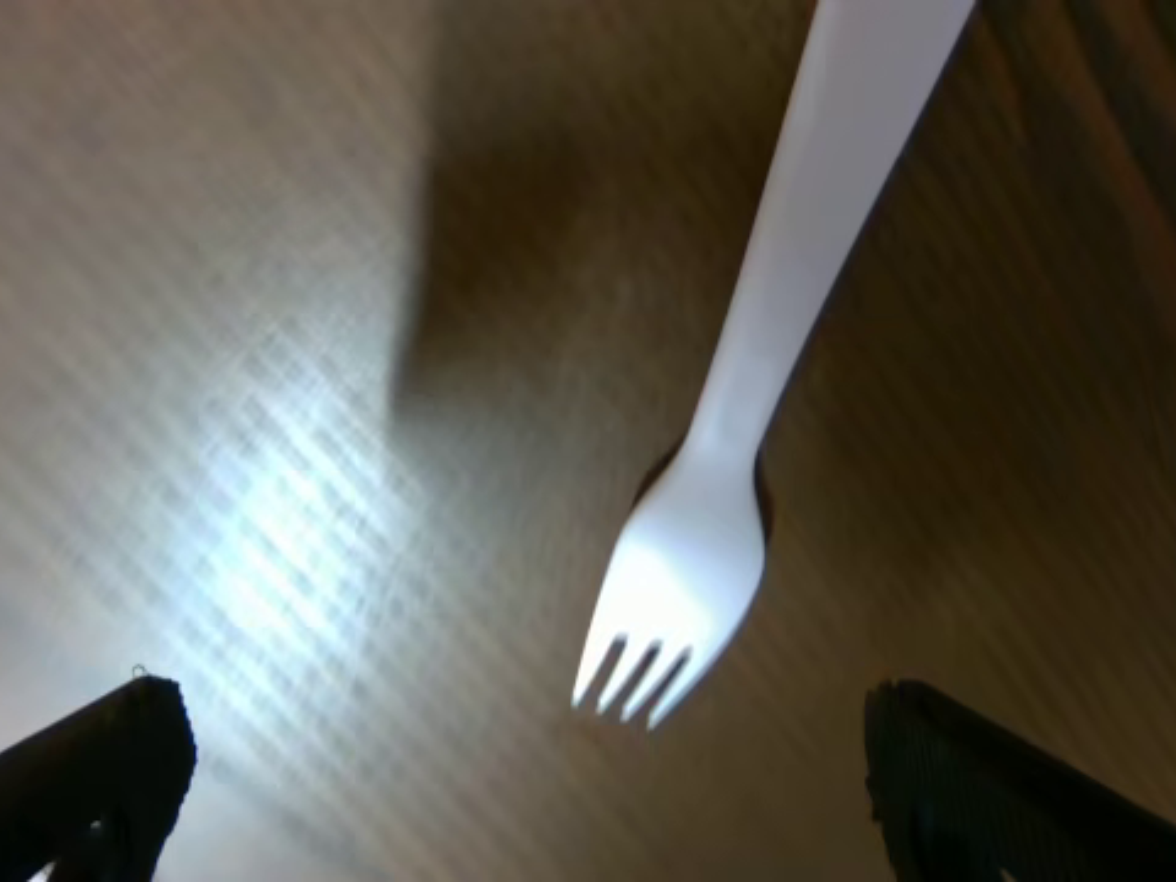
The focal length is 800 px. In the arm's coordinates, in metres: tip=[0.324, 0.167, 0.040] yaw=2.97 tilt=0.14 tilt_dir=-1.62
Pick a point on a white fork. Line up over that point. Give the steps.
White fork: at (684, 574)
Where the gripper would land: (520, 538)
Error right in the picture ≈ 0.028 m
Error up in the picture ≈ -0.002 m
Picture right, in the arm's axes = (cos(yaw), sin(yaw)) = (cos(2.97), sin(2.97)) = (-0.985, 0.171)
Picture up, in the arm's axes = (-sin(yaw), cos(yaw)) = (-0.171, -0.985)
Move = error right · picture right + error up · picture up = 0.028 · (-0.985, 0.171) + (-0.002) · (-0.171, -0.985) = (-0.027, 0.007) m
Target = tip + move = (0.324, 0.167) + (-0.027, 0.007) = (0.297, 0.174) m
Distance to move = √((-0.027)² + 0.007²) = 0.028 m
Lined up to begin with (within 0.02 m)? 0.028 ≥ 0.02, so no
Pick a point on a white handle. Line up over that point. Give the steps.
White handle: at (880, 40)
Where the gripper would land: (520, 538)
Error right in the picture ≈ 0.052 m
Error up in the picture ≈ 0.082 m
Picture right, in the arm's axes = (cos(yaw), sin(yaw)) = (cos(2.97), sin(2.97)) = (-0.985, 0.171)
Picture up, in the arm's axes = (-sin(yaw), cos(yaw)) = (-0.171, -0.985)
Move = error right · picture right + error up · picture up = 0.052 · (-0.985, 0.171) + 0.082 · (-0.171, -0.985) = (-0.065, -0.072) m
Target = tip + move = (0.324, 0.167) + (-0.065, -0.072) = (0.259, 0.095) m
Distance to move = √((-0.065)² + (-0.072)²) = 0.097 m
Lined up to begin with (within 0.02 m)? 0.097 ≥ 0.02, so no
